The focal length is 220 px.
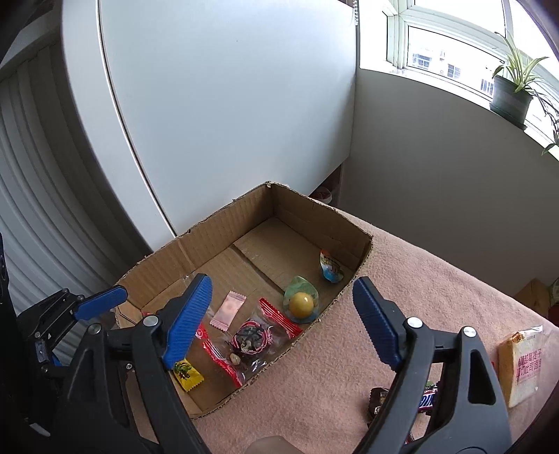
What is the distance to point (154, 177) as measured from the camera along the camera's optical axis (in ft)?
0.707

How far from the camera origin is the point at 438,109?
1.385 feet

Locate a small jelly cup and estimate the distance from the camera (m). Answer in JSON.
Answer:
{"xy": [331, 267], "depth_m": 0.249}

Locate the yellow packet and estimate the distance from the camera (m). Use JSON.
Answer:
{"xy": [188, 374], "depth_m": 0.159}

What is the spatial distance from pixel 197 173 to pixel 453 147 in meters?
0.664

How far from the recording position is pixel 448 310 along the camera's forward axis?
194 mm

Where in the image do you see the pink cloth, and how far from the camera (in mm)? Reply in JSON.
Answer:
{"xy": [402, 279], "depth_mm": 238}

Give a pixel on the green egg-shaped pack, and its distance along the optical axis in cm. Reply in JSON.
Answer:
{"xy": [301, 299], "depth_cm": 21.3}

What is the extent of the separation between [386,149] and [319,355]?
25.22 inches

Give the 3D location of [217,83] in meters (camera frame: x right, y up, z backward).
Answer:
(-0.080, 0.174, -0.226)

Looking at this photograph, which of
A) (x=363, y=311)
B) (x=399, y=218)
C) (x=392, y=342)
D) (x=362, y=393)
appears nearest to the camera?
(x=392, y=342)

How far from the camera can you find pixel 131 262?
350 mm

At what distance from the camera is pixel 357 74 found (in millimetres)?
516

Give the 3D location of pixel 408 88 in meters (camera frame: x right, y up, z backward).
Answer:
(0.366, 0.376, -0.449)

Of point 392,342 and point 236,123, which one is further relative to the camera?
point 236,123

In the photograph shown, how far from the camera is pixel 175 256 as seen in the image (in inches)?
9.31

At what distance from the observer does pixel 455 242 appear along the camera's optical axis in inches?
23.55

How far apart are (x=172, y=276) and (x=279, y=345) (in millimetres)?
157

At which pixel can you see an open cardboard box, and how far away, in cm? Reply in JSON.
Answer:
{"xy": [217, 224], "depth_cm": 26.4}

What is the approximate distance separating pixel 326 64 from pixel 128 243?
0.562 m

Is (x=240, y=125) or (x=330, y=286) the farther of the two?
(x=240, y=125)

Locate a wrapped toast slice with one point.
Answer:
[522, 363]

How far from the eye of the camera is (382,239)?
286 millimetres
